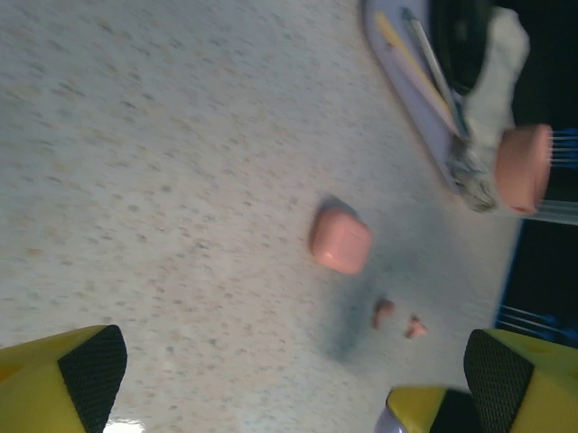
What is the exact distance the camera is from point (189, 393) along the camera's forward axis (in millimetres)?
203

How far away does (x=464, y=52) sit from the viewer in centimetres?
39.6

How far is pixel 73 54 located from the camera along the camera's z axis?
14.0 centimetres

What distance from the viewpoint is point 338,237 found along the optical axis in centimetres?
25.7

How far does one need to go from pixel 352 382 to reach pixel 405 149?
0.775 feet

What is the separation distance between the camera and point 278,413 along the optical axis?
26.5 cm

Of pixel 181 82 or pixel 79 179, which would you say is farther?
pixel 181 82

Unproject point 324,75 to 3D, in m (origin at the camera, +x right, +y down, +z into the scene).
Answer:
(0.025, -0.100, 0.250)

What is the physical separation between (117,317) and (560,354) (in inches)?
6.65

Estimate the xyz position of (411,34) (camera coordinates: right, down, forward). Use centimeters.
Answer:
(11.1, -16.5, 31.6)

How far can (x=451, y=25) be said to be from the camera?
1.163ft

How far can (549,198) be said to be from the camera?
32.08 inches

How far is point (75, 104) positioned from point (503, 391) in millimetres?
172

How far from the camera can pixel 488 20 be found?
0.411 m

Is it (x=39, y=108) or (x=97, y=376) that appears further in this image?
(x=39, y=108)

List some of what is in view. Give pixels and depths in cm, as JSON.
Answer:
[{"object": "salmon-pink case", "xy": [340, 241], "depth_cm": 26.0}]

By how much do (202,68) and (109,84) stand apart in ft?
0.160

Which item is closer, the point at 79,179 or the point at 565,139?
the point at 79,179
